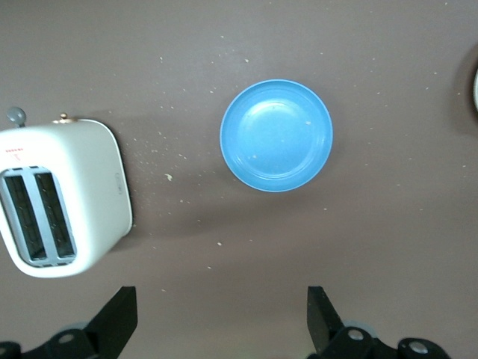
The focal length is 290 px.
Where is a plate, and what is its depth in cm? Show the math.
Pixel: (276, 136)
Edge pixels: (219, 135), (332, 135)
Span in pixels = 332 - 219 = 113 px
True span ~ 19.8 cm
Distance = focal length * true span / span in pixels = 290 * 19.8 / 113 = 50.8 cm
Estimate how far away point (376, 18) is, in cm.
48.3
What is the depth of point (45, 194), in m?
0.406
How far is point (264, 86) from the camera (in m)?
0.496
